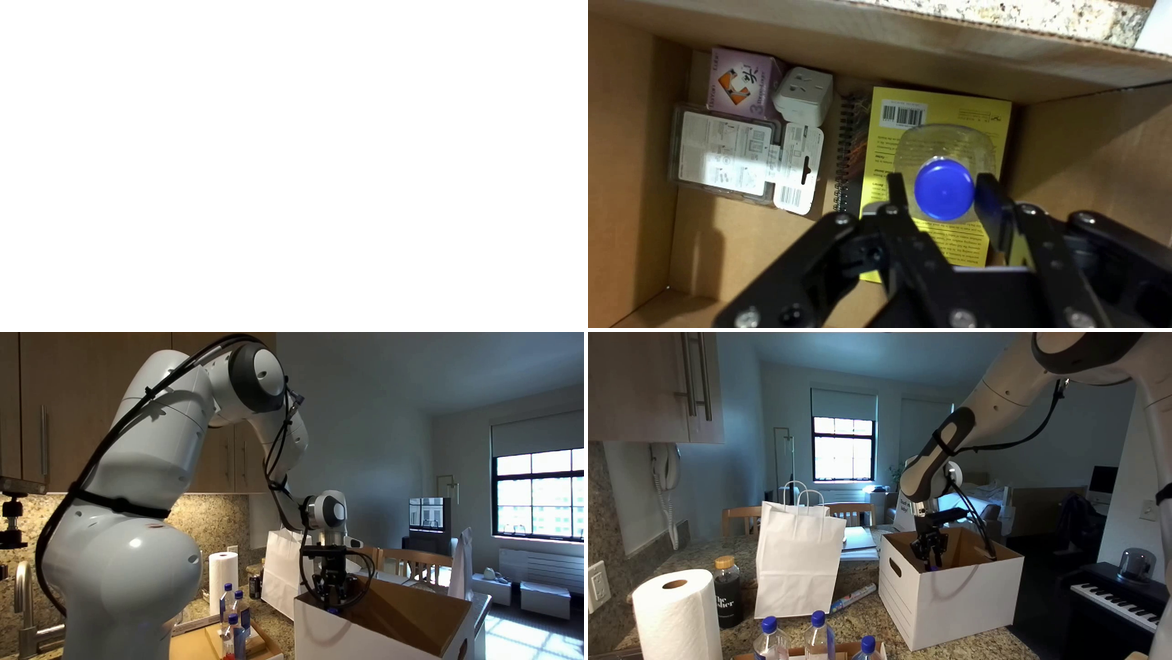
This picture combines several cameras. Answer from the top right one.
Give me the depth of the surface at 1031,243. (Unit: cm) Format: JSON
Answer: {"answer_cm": 9.9}
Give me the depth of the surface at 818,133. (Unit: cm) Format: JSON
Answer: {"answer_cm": 36.7}
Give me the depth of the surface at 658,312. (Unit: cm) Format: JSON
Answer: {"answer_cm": 38.3}
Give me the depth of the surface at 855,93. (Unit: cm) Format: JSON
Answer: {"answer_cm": 37.6}
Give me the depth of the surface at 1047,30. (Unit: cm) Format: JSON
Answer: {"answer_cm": 35.7}
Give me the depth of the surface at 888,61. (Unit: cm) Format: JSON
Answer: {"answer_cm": 24.1}
